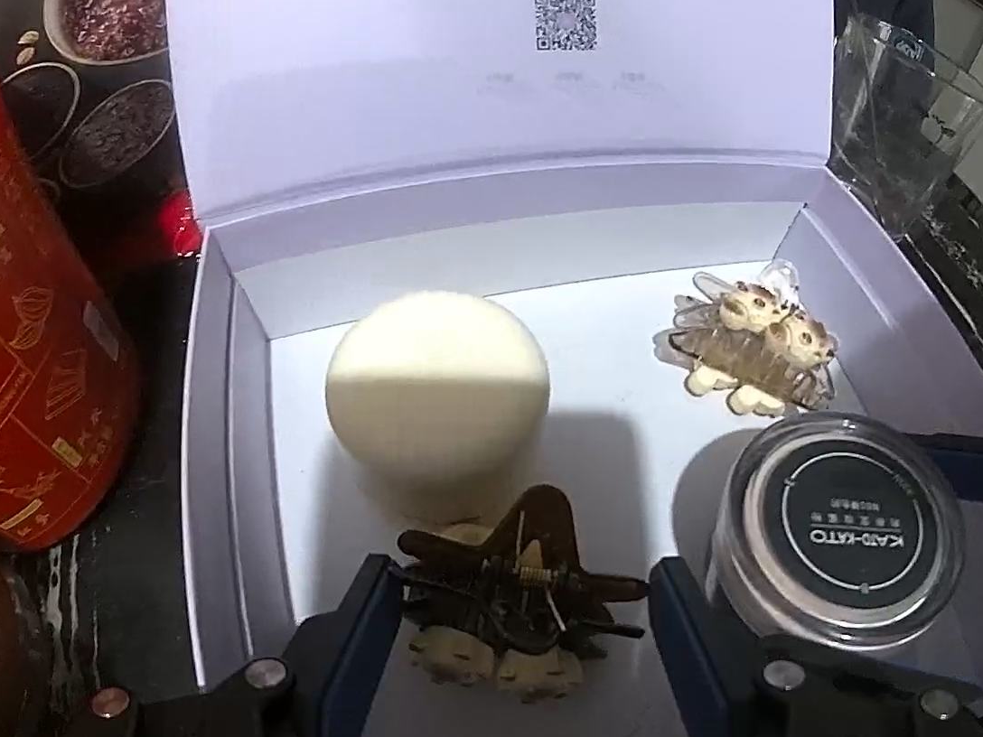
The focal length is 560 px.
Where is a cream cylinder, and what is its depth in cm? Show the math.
Position in the image: (438, 399)
Edge pixels: (329, 361), (531, 446)
Size in the image = sqrt((531 - 329)^2 + (446 - 361)^2) = 219 px
True size ≈ 5.1 cm
Depth = focal length * true size / size in the image = 560 * 5.1 / 219 = 13.0 cm
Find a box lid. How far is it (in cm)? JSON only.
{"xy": [500, 2], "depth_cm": 12.3}
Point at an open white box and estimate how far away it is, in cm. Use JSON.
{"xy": [861, 264], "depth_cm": 17.7}
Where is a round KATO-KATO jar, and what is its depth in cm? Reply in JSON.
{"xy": [838, 535], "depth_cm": 11.2}
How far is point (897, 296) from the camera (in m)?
0.164
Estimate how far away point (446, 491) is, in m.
0.123
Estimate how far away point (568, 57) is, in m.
0.137
